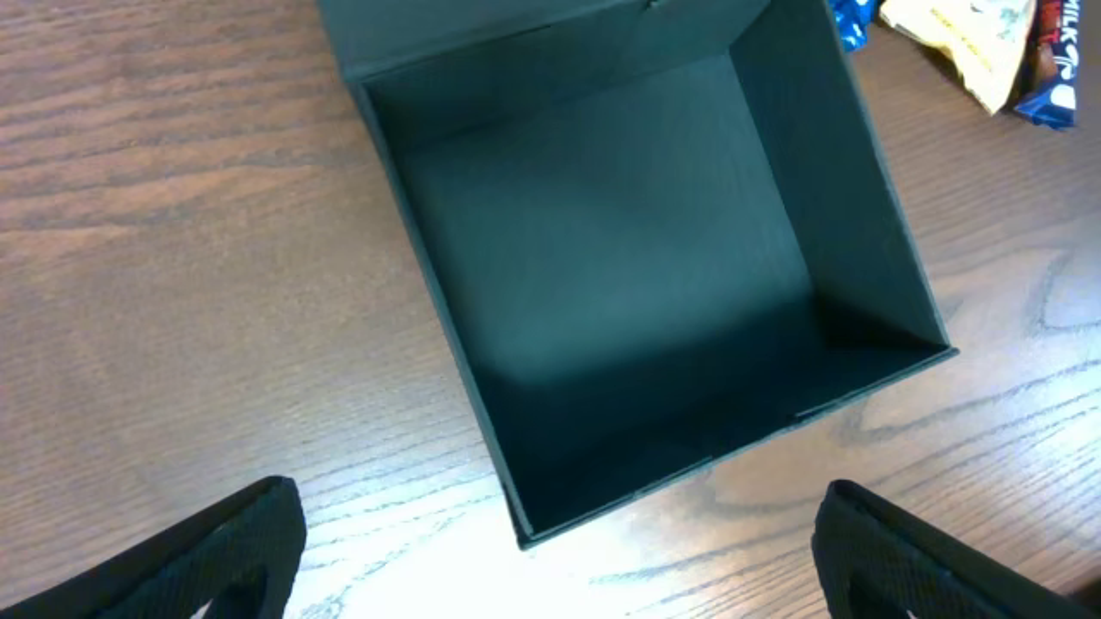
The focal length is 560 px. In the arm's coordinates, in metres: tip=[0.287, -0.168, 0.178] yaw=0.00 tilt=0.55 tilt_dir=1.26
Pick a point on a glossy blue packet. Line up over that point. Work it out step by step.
Glossy blue packet: pixel (1050, 104)
Where the gripper would land: (497, 422)
Gap right in the picture ≈ 0.312 m
Gap up in the picture ≈ 0.166 m
Picture right, in the arm's axes = (cos(yaw), sin(yaw)) = (cos(0.00), sin(0.00)) = (1.000, 0.000)
Picture up, in the arm's axes = (-sin(yaw), cos(yaw)) = (0.000, 1.000)
Move = gap right × picture right + gap up × picture up = 0.312 × (1.000, 0.000) + 0.166 × (0.000, 1.000) = (0.312, 0.166) m
Target = tip + move = (0.287, -0.168) + (0.312, 0.166) = (0.599, -0.002) m
Distance to move = √(0.312² + 0.166²) = 0.353 m
Lined up already (within 0.02 m)? 0.353 ≥ 0.02, so no
